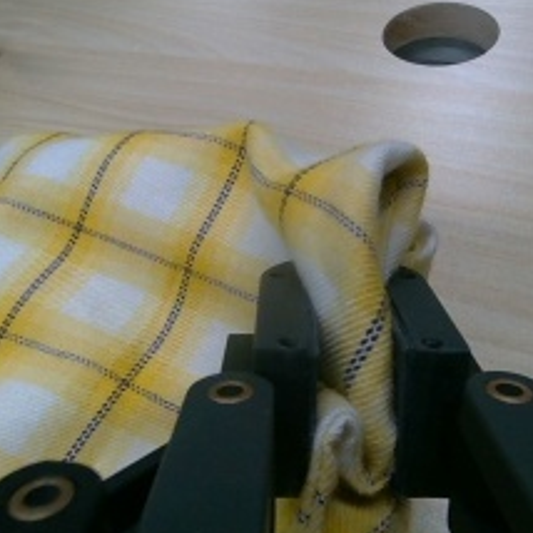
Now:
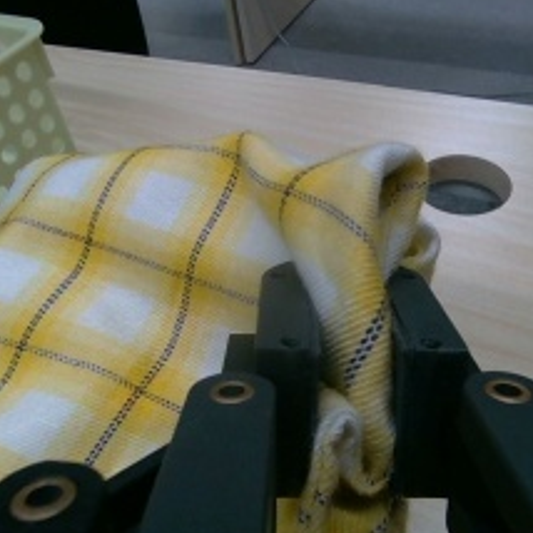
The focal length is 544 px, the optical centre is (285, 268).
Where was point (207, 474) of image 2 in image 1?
on the gripper
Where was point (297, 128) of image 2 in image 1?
out of view
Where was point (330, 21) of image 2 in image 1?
out of view
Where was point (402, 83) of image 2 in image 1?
out of view
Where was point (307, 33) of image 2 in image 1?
out of view
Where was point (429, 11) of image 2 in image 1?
out of view
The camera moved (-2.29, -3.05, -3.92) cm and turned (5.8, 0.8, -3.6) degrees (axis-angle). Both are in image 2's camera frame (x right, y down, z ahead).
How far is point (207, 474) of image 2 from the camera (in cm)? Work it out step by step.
Same point in image 1: it moves with the camera, so can't triangulate
Estimated depth ≈ 5.5 cm
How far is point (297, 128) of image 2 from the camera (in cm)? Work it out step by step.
Same point in image 1: out of view, so can't triangulate
Estimated depth ≈ 33.9 cm
